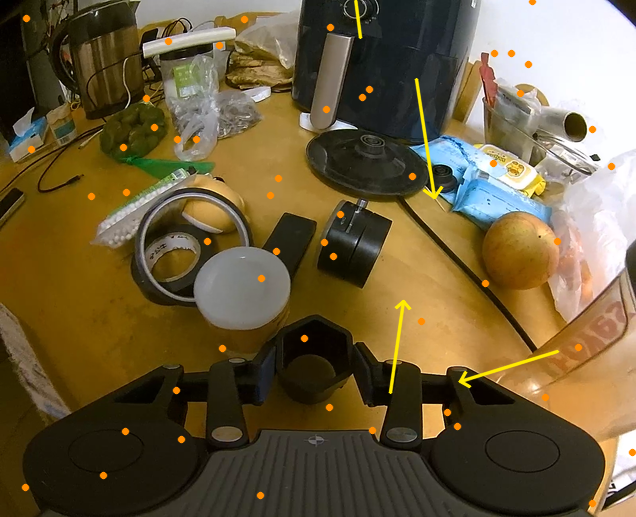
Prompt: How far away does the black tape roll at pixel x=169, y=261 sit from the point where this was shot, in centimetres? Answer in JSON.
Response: {"answer_cm": 23.5}

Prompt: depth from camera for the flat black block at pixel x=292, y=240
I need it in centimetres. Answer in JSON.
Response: {"answer_cm": 24.5}

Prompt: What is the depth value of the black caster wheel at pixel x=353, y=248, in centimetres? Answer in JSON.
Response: {"answer_cm": 20.4}

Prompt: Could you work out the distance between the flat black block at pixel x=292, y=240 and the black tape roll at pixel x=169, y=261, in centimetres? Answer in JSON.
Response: {"answer_cm": 10.9}

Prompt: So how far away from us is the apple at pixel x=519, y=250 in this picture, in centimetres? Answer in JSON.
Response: {"answer_cm": 22.0}

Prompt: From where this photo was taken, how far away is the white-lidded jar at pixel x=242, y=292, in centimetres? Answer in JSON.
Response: {"answer_cm": 15.7}

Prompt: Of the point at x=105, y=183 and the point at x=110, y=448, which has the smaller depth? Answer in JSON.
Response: {"answer": "point at x=110, y=448"}

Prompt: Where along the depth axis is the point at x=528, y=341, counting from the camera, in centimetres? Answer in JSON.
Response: {"answer_cm": 22.1}

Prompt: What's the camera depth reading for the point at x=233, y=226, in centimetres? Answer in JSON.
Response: {"answer_cm": 23.7}

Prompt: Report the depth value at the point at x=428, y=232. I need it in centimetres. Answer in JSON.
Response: {"answer_cm": 28.5}

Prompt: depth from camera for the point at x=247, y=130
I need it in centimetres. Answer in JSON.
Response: {"answer_cm": 37.8}

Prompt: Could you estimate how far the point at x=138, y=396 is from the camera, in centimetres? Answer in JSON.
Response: {"answer_cm": 7.0}

